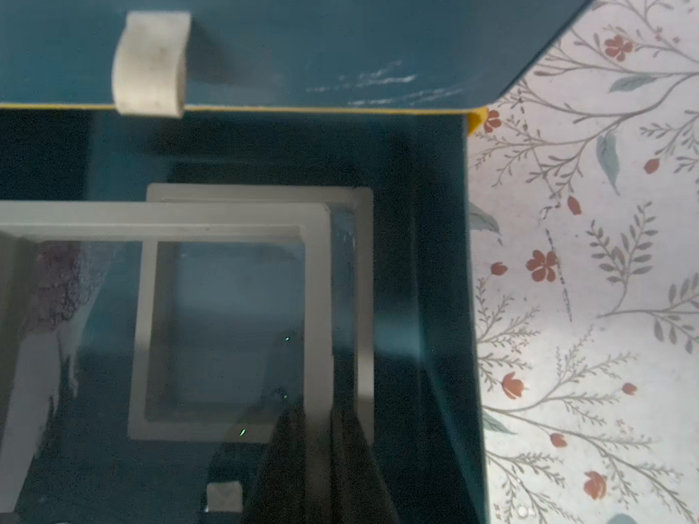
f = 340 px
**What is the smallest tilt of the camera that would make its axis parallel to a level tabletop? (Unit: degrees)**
83

